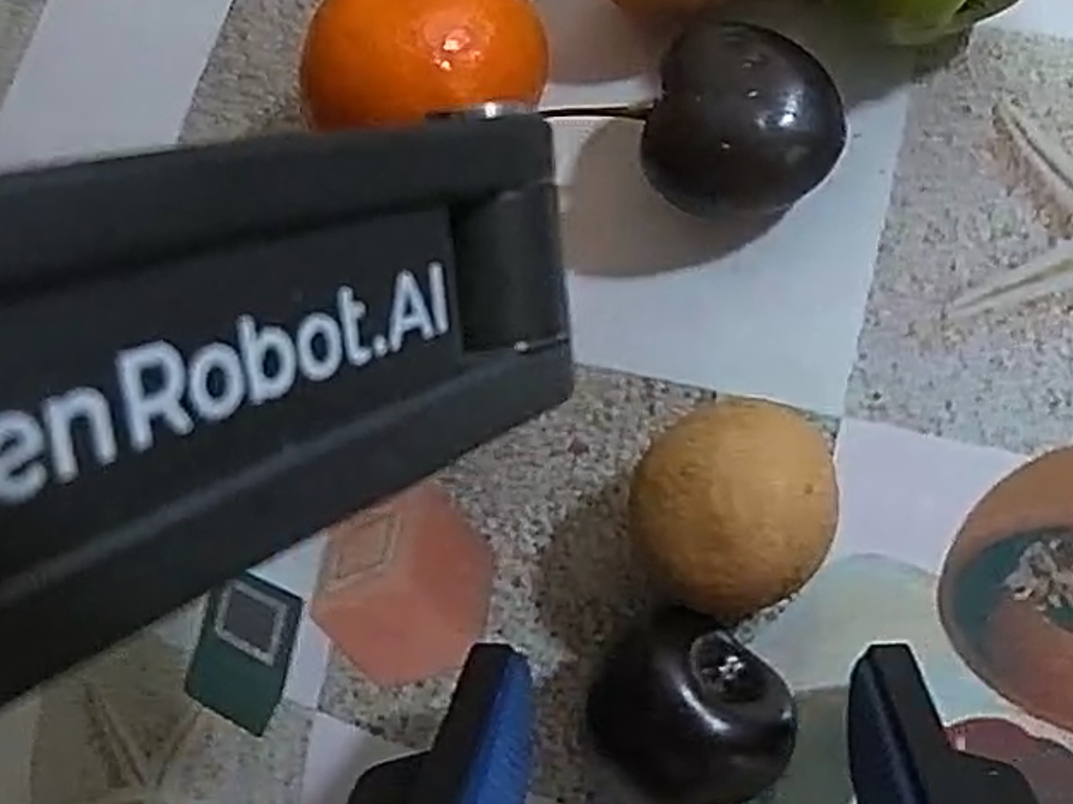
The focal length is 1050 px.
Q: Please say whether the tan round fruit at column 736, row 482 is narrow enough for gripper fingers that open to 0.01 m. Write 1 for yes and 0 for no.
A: 0
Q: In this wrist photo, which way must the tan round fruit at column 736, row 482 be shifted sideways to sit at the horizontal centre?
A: left
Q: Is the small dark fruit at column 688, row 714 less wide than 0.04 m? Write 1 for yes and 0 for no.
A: 1
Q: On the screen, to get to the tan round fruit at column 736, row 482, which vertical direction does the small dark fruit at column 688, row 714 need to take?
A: up
